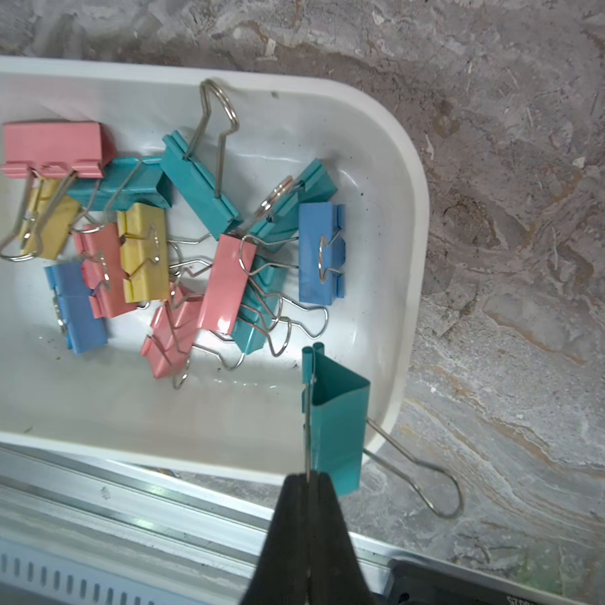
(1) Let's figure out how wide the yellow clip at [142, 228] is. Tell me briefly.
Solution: About 2.6 cm.
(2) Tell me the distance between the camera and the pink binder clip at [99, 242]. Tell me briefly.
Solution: 19.3 cm.
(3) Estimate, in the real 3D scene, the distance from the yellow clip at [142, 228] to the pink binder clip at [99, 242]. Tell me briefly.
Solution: approx 2.8 cm
